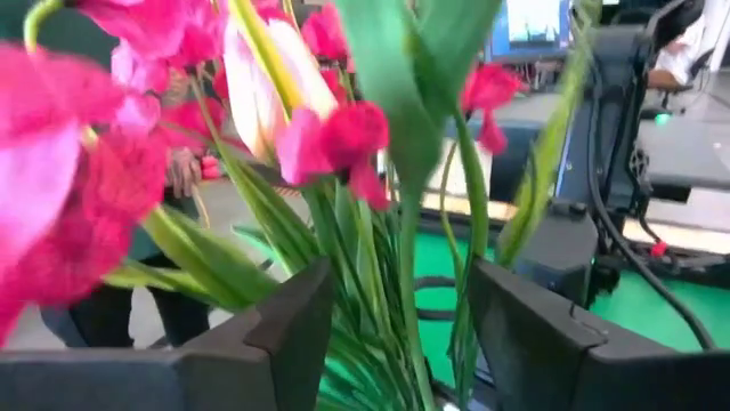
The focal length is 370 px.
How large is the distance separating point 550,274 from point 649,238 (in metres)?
0.462

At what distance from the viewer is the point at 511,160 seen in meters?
0.849

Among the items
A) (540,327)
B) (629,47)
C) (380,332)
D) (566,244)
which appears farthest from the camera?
(629,47)

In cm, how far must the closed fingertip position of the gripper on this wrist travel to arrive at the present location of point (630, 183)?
46.5

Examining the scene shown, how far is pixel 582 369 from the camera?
5.7cm

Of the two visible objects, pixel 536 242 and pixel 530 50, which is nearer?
pixel 536 242

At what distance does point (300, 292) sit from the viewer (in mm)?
80

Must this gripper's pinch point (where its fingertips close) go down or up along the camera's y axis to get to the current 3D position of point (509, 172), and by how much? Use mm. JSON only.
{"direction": "up", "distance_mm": 103}

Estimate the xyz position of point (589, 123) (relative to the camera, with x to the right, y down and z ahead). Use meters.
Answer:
(0.181, -0.070, 0.301)

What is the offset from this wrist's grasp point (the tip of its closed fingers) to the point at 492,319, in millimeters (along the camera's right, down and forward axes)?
(19, 7, -22)

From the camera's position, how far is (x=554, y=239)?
24.7 centimetres

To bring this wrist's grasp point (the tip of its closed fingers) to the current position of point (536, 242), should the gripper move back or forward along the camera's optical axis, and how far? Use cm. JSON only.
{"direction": "forward", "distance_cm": 13.6}

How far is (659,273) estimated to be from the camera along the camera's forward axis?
0.510 metres

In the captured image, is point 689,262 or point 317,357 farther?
point 689,262

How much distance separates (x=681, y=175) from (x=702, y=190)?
0.159 feet

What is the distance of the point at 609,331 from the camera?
0.063 meters

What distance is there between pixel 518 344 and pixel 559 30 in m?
1.282

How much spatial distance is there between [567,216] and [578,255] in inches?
1.54

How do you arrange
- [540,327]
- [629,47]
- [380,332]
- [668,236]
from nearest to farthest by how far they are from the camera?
1. [540,327]
2. [380,332]
3. [629,47]
4. [668,236]

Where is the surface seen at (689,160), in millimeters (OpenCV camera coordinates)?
(654, -99, 744)

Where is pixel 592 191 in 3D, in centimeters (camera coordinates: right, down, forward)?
(18.8, -1.5, 30.8)

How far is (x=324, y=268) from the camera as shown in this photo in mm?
96

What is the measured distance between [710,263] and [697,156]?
392mm

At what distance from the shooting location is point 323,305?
89mm

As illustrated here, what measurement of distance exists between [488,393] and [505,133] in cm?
68.8

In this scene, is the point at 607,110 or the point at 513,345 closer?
the point at 513,345

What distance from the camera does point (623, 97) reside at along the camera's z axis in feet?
0.941
